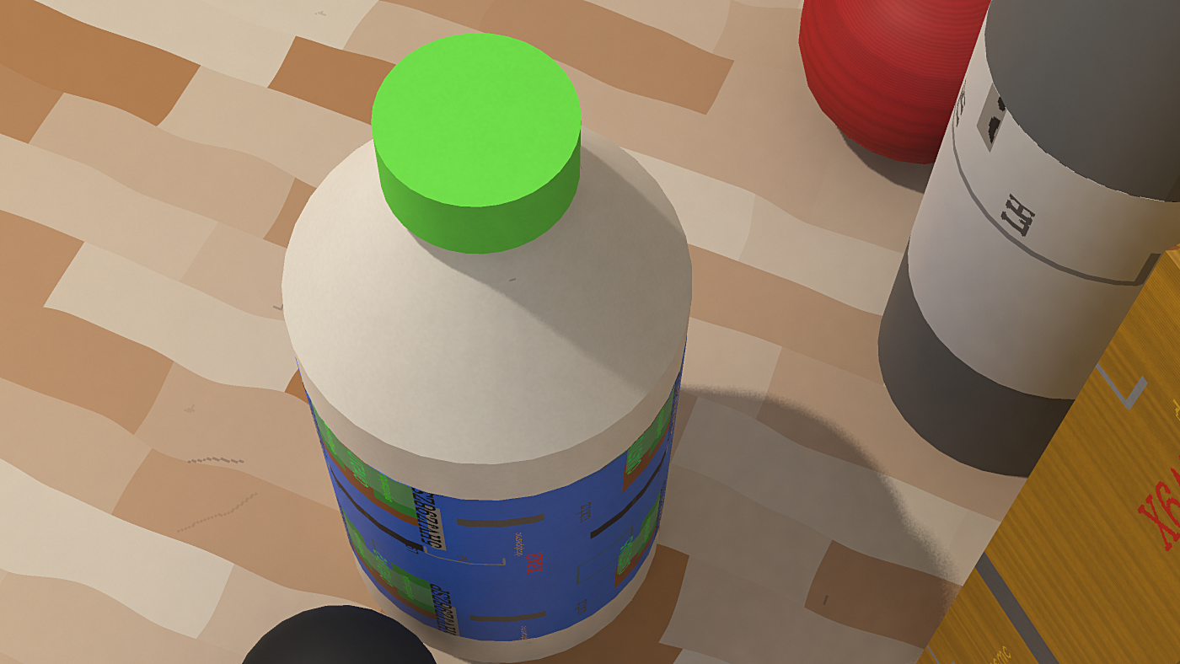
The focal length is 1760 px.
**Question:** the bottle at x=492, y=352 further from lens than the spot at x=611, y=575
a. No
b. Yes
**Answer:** a

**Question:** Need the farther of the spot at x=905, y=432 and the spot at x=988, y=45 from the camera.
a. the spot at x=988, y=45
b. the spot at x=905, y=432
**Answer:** b

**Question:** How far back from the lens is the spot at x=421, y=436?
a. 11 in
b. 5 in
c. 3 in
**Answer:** a

